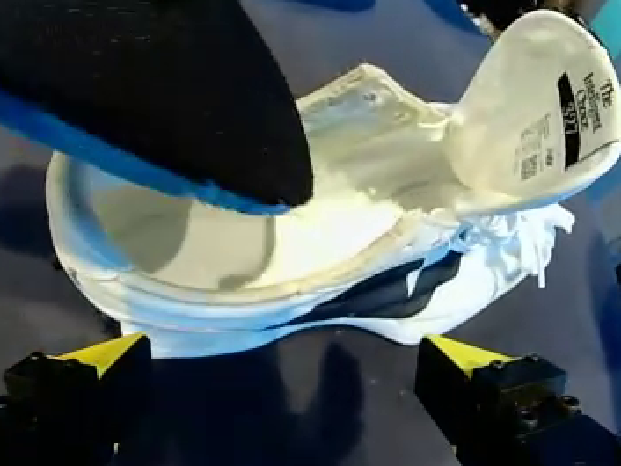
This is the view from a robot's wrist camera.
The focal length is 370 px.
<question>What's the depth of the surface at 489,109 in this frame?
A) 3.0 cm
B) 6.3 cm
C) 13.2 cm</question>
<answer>C)</answer>
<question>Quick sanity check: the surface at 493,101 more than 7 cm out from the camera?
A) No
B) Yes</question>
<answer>B)</answer>
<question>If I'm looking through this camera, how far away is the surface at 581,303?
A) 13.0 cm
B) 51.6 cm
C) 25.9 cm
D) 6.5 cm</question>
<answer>C)</answer>
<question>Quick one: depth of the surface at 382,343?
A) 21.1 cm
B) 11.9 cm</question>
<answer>A)</answer>
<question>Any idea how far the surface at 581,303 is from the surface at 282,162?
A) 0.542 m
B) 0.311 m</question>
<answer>B)</answer>
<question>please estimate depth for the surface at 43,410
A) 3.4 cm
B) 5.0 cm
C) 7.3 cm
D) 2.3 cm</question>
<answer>B)</answer>
